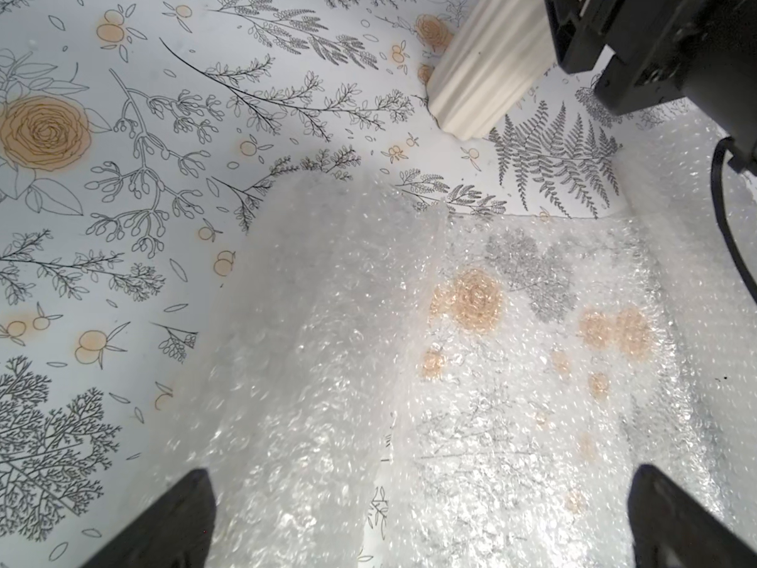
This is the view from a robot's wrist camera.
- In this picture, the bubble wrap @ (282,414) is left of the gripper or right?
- Left.
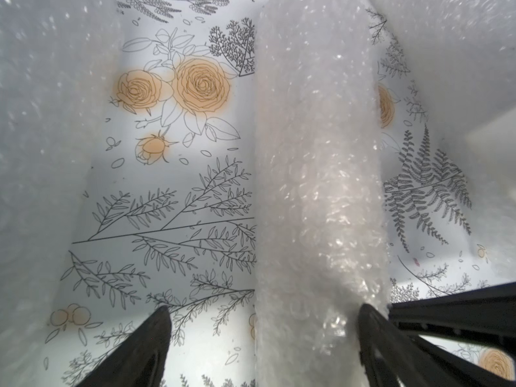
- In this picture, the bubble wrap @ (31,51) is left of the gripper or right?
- Left.
